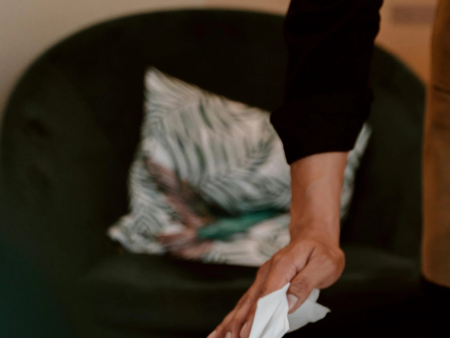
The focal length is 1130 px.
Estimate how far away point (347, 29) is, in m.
1.23
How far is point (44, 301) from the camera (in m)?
0.51
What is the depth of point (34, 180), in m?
1.94
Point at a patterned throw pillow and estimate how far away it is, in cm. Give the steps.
Location: (210, 179)
Edge pixels: (135, 155), (345, 214)
Apparent size = √((345 − 135)² + (214 − 155)²) = 218 px
Real size ≈ 41.4 cm
Depth = focal length × real size ÷ apparent size = 1130 × 41.4 ÷ 218 = 214.6 cm
